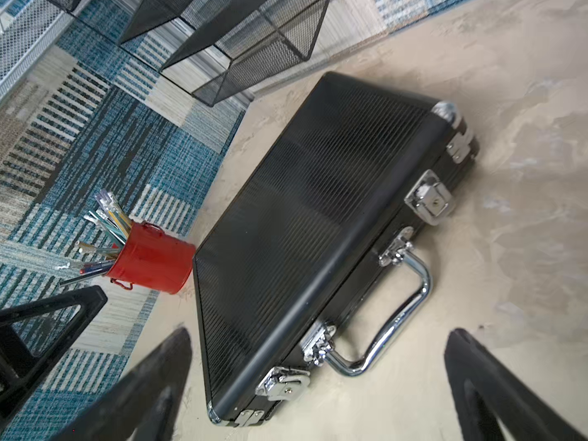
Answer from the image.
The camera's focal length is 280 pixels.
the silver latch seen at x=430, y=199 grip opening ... 28 mm.
